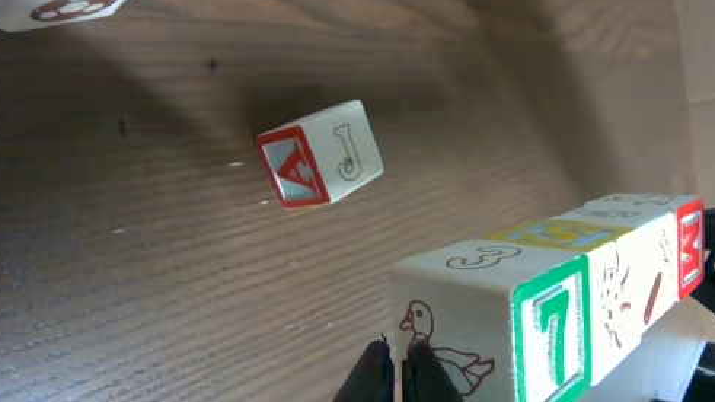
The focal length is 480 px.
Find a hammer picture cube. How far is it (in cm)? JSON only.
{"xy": [321, 156], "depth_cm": 16.1}
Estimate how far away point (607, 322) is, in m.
0.108
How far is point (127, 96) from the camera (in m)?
0.144
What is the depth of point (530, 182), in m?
0.344
